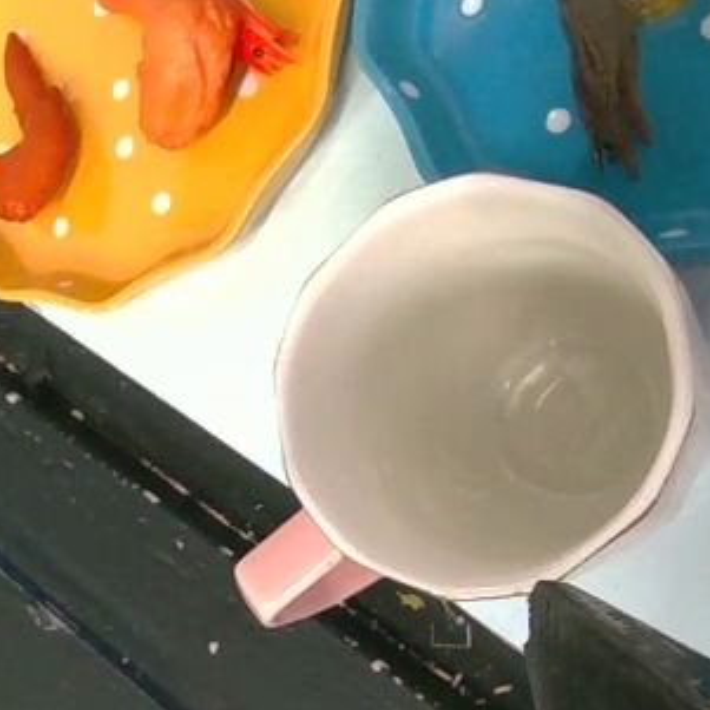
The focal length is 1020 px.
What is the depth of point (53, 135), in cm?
36.9
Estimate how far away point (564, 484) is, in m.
0.29
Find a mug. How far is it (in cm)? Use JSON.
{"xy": [487, 364], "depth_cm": 27.8}
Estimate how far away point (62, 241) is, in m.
0.38
